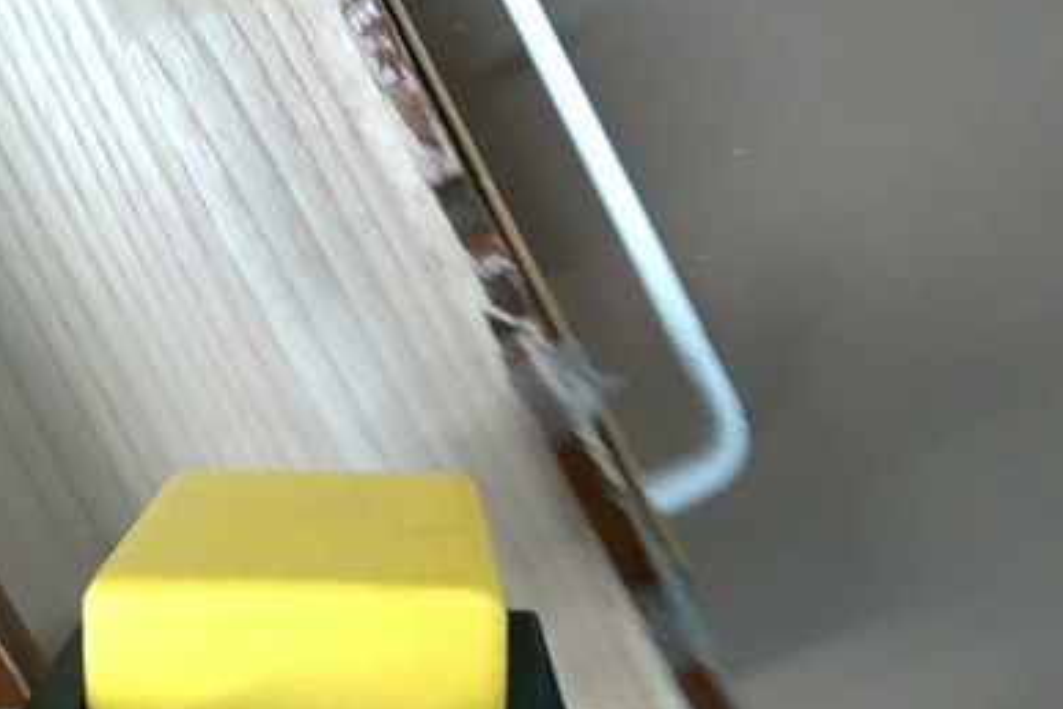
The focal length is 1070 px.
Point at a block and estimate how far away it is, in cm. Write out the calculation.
Location: (292, 633)
Edges: (89, 704), (504, 704)
Apparent size = 504 − 89 = 415 px
True size ≈ 4.9 cm
Depth = focal length × true size ÷ apparent size = 1070 × 4.9 ÷ 415 = 12.6 cm
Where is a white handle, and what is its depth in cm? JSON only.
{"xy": [707, 471], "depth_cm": 27.5}
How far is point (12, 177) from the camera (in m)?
0.320
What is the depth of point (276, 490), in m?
0.160
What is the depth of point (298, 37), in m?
0.305
